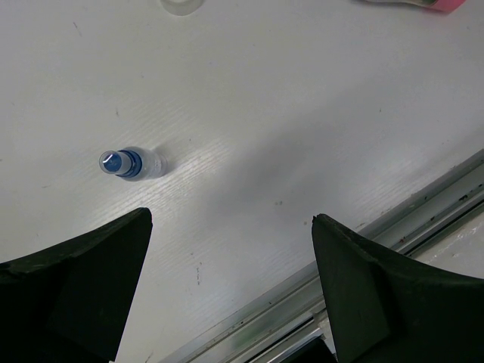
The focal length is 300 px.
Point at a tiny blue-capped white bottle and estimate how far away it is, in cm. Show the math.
Location: (133, 164)
Edge pixels: (133, 147), (133, 181)
Span in pixels = 181 - 147 = 34 px
Actual span ≈ 2.9 cm
Distance from the camera = focal length × actual span / span in pixels = 300 × 2.9 / 34 = 25.6 cm
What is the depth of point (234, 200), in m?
0.346
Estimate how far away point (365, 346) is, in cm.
8.6
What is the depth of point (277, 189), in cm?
34.9
